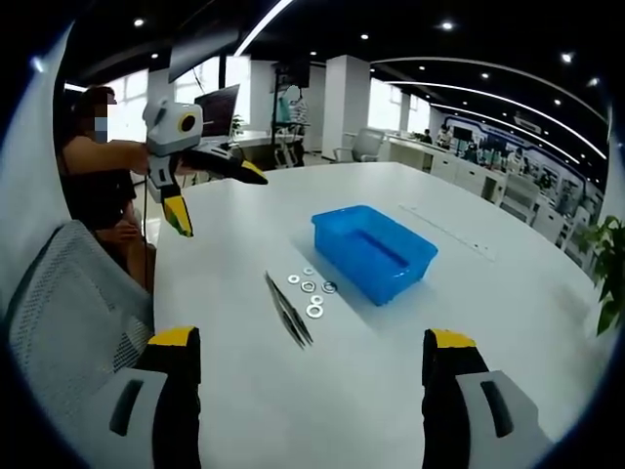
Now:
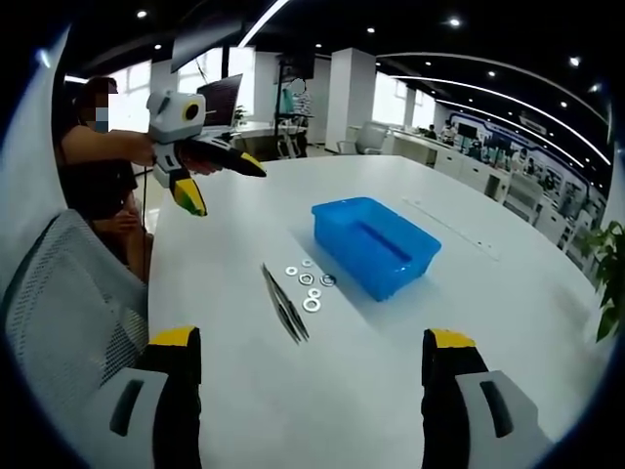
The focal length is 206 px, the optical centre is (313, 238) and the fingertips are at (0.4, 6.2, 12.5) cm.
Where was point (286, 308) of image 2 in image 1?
[290, 315]
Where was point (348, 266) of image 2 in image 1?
[348, 273]
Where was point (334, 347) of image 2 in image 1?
[337, 351]
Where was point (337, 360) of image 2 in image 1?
[340, 363]
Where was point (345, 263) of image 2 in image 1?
[345, 270]
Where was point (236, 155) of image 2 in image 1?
[237, 164]
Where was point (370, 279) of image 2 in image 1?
[370, 285]
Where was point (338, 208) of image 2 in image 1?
[337, 217]
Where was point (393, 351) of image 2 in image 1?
[392, 354]
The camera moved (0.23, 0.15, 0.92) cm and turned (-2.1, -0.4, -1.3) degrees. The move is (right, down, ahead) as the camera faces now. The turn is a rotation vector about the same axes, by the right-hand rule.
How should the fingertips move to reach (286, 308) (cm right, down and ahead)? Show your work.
In image 1: (290, 315)
Lens distortion: small
With the camera's turn undone = (290, 315) rotated by (2.1, 0.4, 1.3) degrees = (290, 306)
Disparity in x = 290 - 286 = 4 px, too small to triangulate
Depth ≈ 21.7 cm
Right of the camera ≈ -3.0 cm
Down from the camera ≈ 7.8 cm
From the fingertips = (right, down, depth) - fingertips = (-3.0, 7.8, 21.7) - (0.4, 6.2, 12.5) = (-3.4, 1.6, 9.2) cm
Is that point where the fingertips would close? no
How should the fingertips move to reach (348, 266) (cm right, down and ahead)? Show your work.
In image 1: (348, 273)
Lens distortion: small
With the camera's turn undone = (348, 273) rotated by (2.1, 0.4, 1.3) degrees = (349, 266)
Disparity in x = 349 - 348 = 1 px, too small to triangulate
Depth ≈ 27.0 cm
Right of the camera = (x - centre x) · depth / focal length = (348 - 313) · 27.0 / 206 = 4.6 cm
Down from the camera = (y - centre y) · depth / focal length = (266 - 238) · 27.0 / 206 = 3.7 cm
From the fingertips = (right, down, depth) - fingertips = (4.6, 3.7, 27.0) - (0.4, 6.2, 12.5) = (4.2, -2.5, 14.5) cm
Is that point where the fingertips would close? no
